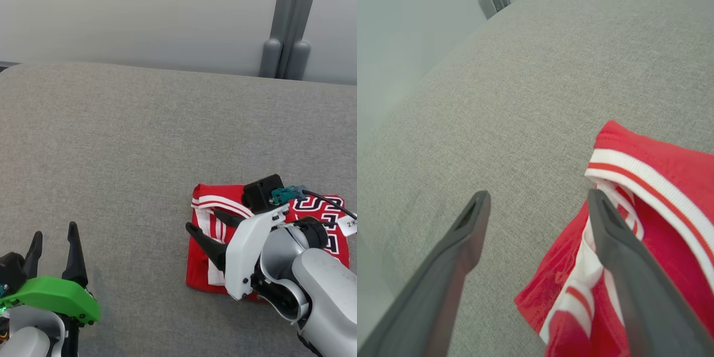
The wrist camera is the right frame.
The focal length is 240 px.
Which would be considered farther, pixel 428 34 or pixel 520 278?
pixel 428 34

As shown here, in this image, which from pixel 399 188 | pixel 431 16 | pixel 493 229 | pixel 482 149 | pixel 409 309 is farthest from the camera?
pixel 431 16

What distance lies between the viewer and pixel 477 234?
0.297ft

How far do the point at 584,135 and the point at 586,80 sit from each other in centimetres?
7.4

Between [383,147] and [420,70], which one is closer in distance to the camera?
[383,147]

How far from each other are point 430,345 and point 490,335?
0.152 metres

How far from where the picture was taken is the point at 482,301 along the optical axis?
198 millimetres

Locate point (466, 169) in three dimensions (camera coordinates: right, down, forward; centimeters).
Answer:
(-7.5, -0.9, 26.4)

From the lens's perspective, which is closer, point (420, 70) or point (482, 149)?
point (482, 149)

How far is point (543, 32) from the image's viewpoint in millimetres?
345

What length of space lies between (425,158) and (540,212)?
178 millimetres

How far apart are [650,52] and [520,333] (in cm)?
28.7

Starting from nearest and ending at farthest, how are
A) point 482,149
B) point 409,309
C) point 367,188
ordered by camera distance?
point 409,309
point 482,149
point 367,188

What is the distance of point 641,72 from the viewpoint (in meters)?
0.242

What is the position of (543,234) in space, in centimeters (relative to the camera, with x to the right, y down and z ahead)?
(0.7, 4.5, 19.9)

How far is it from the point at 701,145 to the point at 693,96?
0.171 feet

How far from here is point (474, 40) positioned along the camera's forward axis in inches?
16.60

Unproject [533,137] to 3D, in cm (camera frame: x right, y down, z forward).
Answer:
(-0.2, -4.1, 24.7)

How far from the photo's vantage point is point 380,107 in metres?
0.801

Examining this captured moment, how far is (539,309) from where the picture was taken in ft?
0.553

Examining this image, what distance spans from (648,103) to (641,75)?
0.039 meters

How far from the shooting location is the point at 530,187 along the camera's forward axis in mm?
222

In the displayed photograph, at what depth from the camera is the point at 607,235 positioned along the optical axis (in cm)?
8.2
